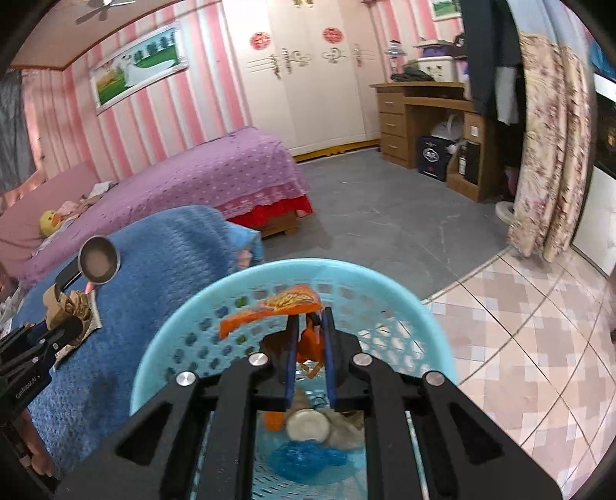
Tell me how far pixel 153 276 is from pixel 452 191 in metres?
1.670

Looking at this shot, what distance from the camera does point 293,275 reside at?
243 millimetres

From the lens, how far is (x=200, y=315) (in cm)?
21.9

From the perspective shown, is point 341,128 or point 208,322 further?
point 341,128

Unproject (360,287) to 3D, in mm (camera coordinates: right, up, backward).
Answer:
(48, -32, -216)

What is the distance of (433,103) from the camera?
1179mm

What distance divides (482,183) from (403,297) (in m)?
1.451

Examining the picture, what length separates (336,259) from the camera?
1038 mm

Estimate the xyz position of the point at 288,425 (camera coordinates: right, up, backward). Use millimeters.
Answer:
(-29, -244, -268)

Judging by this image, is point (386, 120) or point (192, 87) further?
point (192, 87)

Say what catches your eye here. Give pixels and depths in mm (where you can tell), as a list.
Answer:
- bin (162,346): 179 mm
- wrapper (285,304)

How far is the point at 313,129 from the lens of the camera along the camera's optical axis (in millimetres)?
2259

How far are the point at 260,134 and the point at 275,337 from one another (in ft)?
4.873

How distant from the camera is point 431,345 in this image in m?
0.139

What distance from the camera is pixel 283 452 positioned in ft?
0.747

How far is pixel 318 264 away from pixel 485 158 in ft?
4.668

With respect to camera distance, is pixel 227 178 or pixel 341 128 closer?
pixel 227 178

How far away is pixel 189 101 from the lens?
7.049 feet
